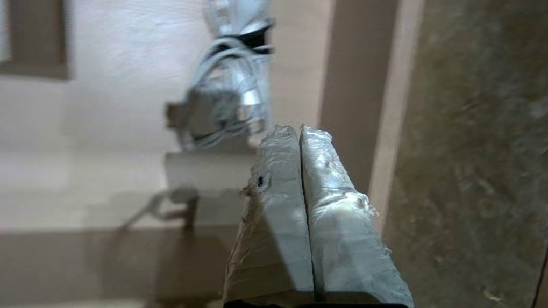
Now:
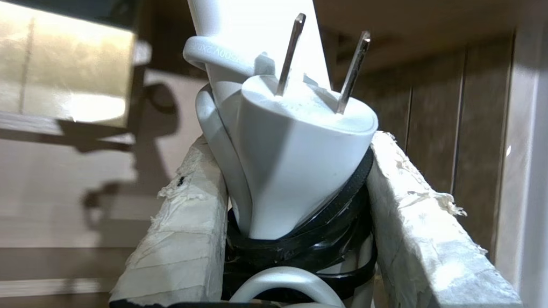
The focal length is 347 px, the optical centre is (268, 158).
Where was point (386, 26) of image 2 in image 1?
out of view
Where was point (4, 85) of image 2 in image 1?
out of view
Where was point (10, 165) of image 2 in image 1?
out of view
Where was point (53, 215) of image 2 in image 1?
out of view
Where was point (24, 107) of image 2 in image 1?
out of view
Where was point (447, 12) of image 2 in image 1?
out of view
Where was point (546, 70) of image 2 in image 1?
out of view
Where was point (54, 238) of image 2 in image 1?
out of view
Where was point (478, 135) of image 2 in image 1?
out of view
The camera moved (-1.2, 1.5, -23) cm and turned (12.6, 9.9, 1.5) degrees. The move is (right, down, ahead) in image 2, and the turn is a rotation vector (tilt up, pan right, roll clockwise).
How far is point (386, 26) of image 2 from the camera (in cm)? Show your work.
In image 1: out of view, so can't triangulate
Depth by eye: about 43.0 cm
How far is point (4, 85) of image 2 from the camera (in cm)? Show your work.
In image 1: out of view, so can't triangulate
Depth by eye: about 41.6 cm
